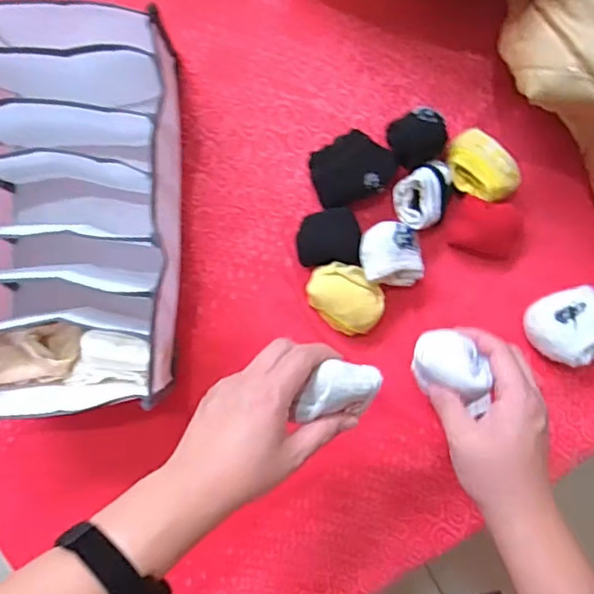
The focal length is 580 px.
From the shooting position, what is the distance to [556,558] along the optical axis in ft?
1.264

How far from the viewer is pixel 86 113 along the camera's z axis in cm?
55.3

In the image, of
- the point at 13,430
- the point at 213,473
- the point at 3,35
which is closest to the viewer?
the point at 213,473

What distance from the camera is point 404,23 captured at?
62.3 cm

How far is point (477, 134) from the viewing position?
601mm

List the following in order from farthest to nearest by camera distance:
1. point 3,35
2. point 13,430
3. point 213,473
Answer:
point 13,430 > point 3,35 > point 213,473

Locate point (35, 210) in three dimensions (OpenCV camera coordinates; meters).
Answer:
(-0.272, -0.090, 0.606)

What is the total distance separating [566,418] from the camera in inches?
25.20

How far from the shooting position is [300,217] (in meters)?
0.621

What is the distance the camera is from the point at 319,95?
2.053 feet

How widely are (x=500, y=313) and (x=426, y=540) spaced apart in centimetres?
26.2

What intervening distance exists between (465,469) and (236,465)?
17.0cm

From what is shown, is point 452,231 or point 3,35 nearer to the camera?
point 3,35

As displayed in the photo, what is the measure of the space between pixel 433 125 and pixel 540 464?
13.49 inches

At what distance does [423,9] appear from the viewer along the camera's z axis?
62.5cm

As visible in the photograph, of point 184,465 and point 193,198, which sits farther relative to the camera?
point 193,198

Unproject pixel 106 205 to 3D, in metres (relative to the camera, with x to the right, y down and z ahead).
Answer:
(-0.209, -0.101, 0.639)

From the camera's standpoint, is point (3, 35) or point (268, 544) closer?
point (3, 35)

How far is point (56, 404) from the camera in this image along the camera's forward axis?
1.709ft

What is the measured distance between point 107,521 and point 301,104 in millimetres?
452

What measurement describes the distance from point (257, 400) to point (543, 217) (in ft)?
1.317

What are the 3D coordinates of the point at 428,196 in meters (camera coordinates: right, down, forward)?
(0.133, -0.102, 0.579)

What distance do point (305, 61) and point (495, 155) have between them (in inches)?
8.94
